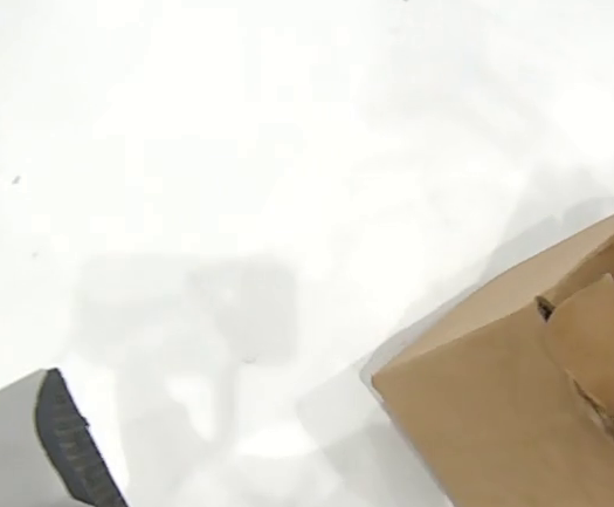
Determine whether point (440,232) or point (35,364) is closer to the camera.
point (35,364)
Distance of point (232,468) from the lens in cm? Digits only.
18
Taking depth into account, what's the distance between point (232,468) and point (440,232) in cm? Digits only.
12
Checking: how far is point (441,194) from my camera right now in cm? Digits only.
23
Camera distance of point (347,299) in cm? Digits only.
21
What's the z-distance of point (373,267) from the camera in cm? Digits only.
21
